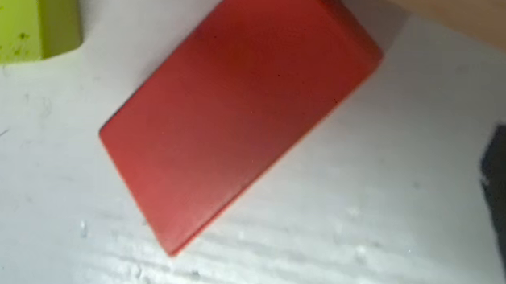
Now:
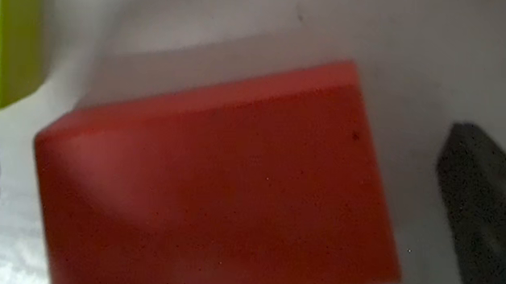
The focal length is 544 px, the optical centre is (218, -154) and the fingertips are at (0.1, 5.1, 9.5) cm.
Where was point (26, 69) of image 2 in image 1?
[63, 29]
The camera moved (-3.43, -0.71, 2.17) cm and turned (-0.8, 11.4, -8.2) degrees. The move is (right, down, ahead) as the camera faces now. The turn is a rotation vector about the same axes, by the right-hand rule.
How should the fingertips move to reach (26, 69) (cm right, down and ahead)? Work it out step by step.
Same point in image 1: (63, 29)
Lens distortion: small
With the camera's turn undone = (63, 29) rotated by (0.8, -11.4, 8.2) degrees = (-89, 2)
Disparity in x = -89 - 26 = -115 px
Pixels from centre = -89 - 218 = -307 px
Depth = (focal length * move right - pixels from centre * move ahead) / disparity = (544 * (-3.43) - (-307) * 2.17) / (-115) = (-1865.92 - (-666.19)) / (-115) = -1199.73 / (-115) = 10.4 cm
Right of the camera ~ -3.7 cm
Down from the camera ~ 4.0 cm
Offset = (right, down, depth) - fingertips = (-3.7, 4.0, 10.4) - (0.1, 5.1, 9.5) = (-3.8, -1.1, 0.9) cm
Between the fingers? maybe
